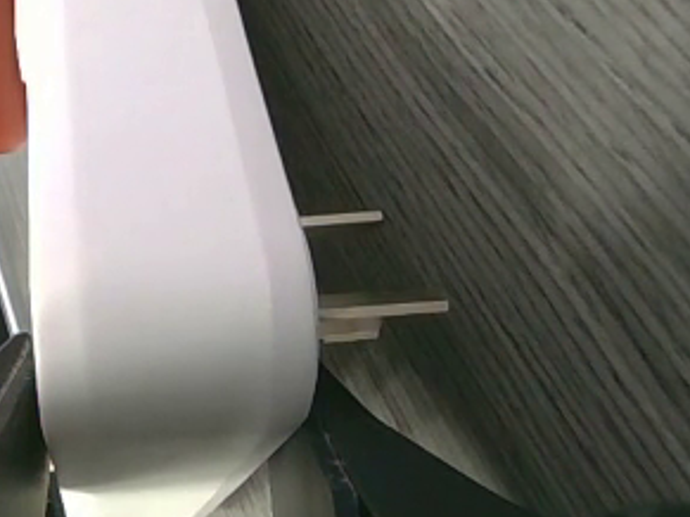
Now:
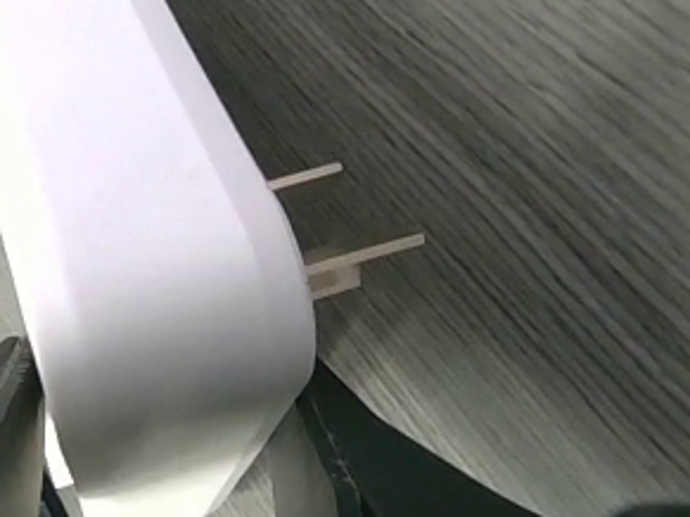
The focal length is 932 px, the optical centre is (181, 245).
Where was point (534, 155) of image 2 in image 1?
[608, 231]
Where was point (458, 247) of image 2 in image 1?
[510, 318]
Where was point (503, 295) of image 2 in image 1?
[552, 381]
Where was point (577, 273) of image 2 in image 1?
[638, 374]
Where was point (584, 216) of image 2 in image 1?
[655, 312]
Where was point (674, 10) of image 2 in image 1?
out of view
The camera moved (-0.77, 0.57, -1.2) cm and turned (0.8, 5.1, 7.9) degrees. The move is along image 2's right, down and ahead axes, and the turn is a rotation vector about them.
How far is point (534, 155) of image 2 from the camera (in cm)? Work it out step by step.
Match in image 1: (608, 231)
Lens distortion: small
With the camera's turn undone = (608, 231) rotated by (-0.8, -5.1, -7.9) degrees = (507, 193)
Parallax in y = 193 - 155 = 38 px
Pixels from centre = 193 - 245 = -52 px
Depth = (focal length * move down - pixels from centre * move ahead) / parallax = (932 * 0.57 - (-52) * (-1.2)) / 38 = (531.24 - 62.4) / 38 = 468.84 / 38 = 12.3 cm
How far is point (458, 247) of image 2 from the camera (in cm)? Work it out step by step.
Match in image 1: (510, 318)
Lens distortion: small
With the camera's turn undone = (510, 318) rotated by (-0.8, -5.1, -7.9) degrees = (427, 290)
Parallax in y = 290 - 247 = 43 px
Pixels from centre = 290 - 245 = 45 px
Depth = (focal length * move down - pixels from centre * move ahead) / parallax = (932 * 0.57 - 45 * (-1.2)) / 43 = (531.24 - (-54)) / 43 = 585.24 / 43 = 13.6 cm
